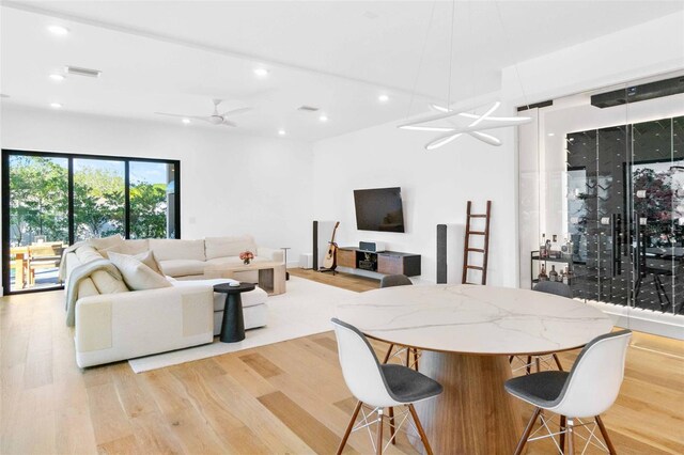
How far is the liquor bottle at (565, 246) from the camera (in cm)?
479.7
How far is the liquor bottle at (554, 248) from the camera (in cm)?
483.6
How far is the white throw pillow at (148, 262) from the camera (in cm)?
428.1
